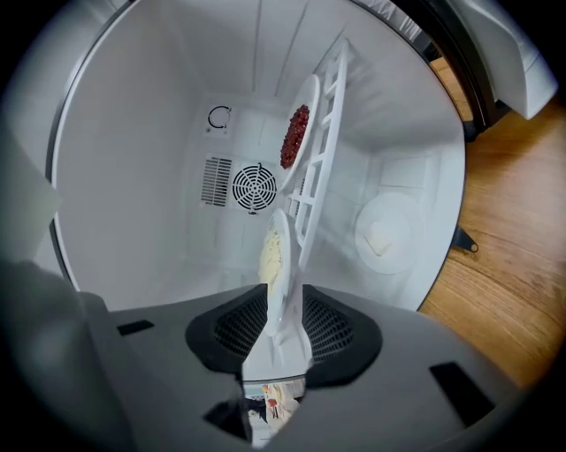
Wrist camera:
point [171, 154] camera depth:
6.0 inches
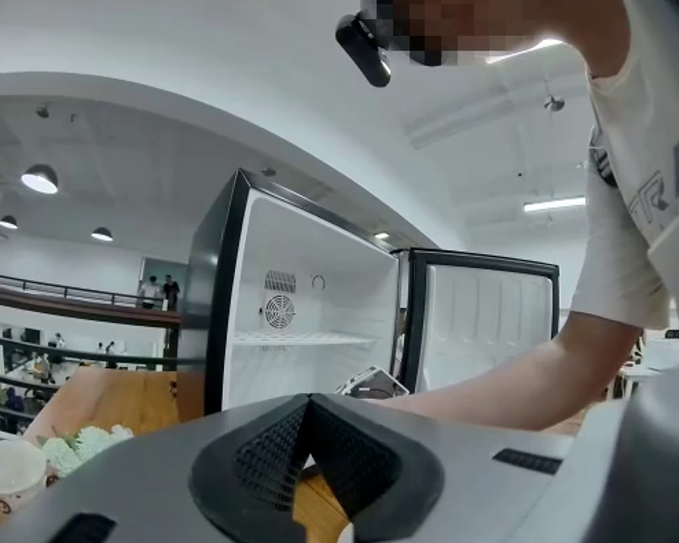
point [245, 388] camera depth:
15.8 inches
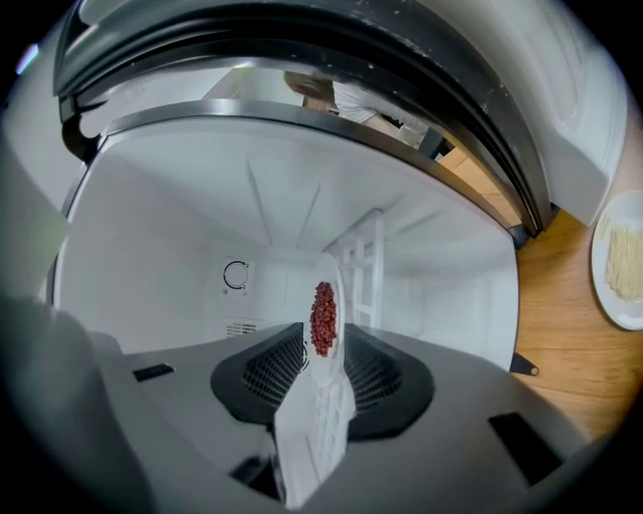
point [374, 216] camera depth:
4.3 inches
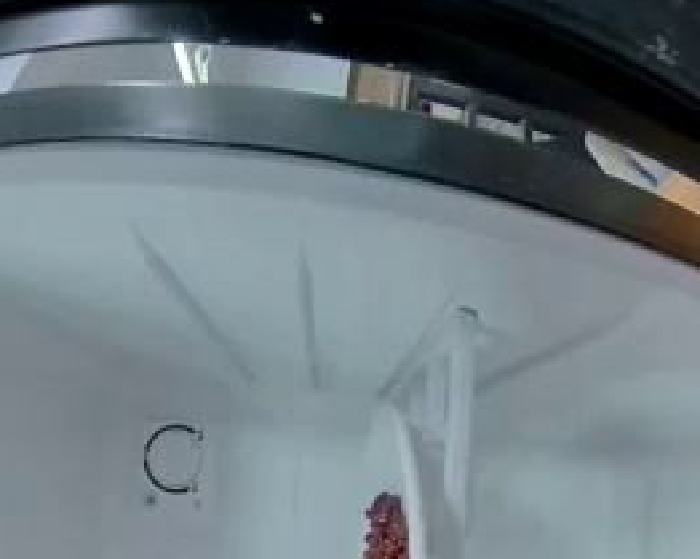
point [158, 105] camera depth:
3.5 inches
